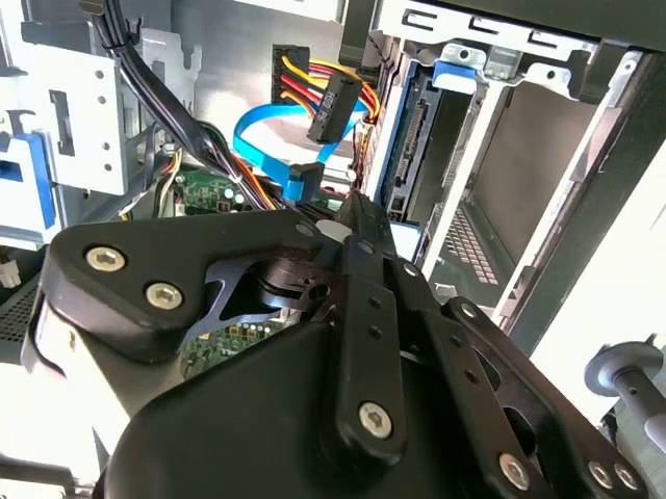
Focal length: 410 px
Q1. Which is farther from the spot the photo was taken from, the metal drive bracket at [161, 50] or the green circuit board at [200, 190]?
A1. The green circuit board

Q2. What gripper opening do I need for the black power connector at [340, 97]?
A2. Around 12 millimeters

